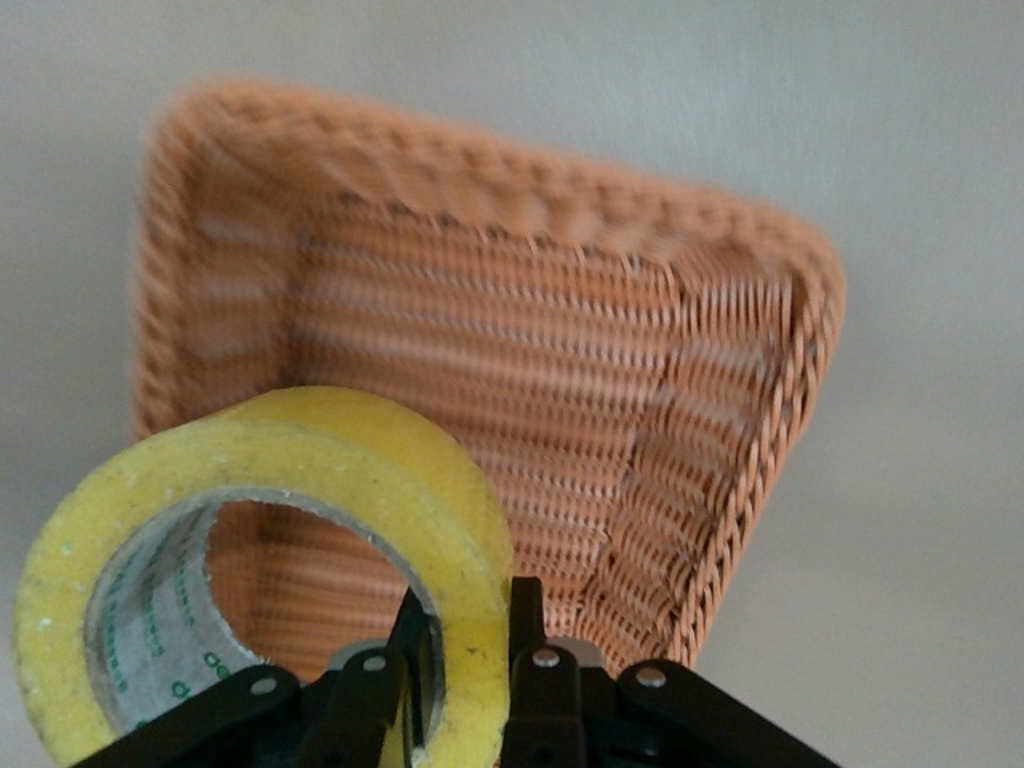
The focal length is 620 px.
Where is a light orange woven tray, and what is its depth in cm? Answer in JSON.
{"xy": [616, 332], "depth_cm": 26.9}
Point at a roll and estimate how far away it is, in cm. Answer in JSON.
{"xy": [122, 636], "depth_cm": 14.2}
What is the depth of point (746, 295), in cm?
23.2
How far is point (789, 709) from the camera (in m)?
0.341
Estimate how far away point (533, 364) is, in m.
0.272
